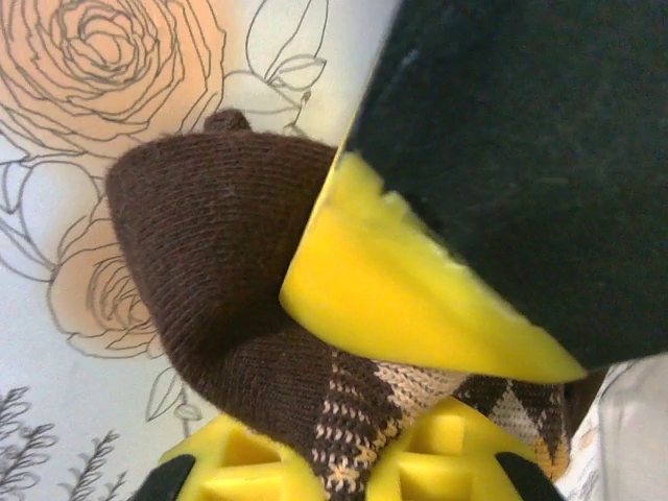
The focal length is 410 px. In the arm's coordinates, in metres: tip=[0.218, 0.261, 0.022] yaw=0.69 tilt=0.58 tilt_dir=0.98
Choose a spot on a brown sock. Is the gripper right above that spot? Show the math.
Brown sock: pixel (212, 206)
Going straight down, the gripper lands at: (315, 380)
Gap right in the picture: about -0.028 m
Gap up in the picture: about 0.050 m
Picture right, in the arm's axes = (cos(yaw), sin(yaw)) = (cos(0.69), sin(0.69)) = (0.771, 0.637)
Picture up, in the arm's axes = (-sin(yaw), cos(yaw)) = (-0.637, 0.771)
Move = gap right * picture right + gap up * picture up = -0.028 * (0.771, 0.637) + 0.050 * (-0.637, 0.771) = (-0.053, 0.021) m
New position = tip + move = (0.218, 0.261) + (-0.053, 0.021) = (0.165, 0.282) m
Length of the move = sqrt((-0.053)^2 + 0.021^2) = 0.057 m
Lined up (within 0.02 m)? 0.057 >= 0.02, so no
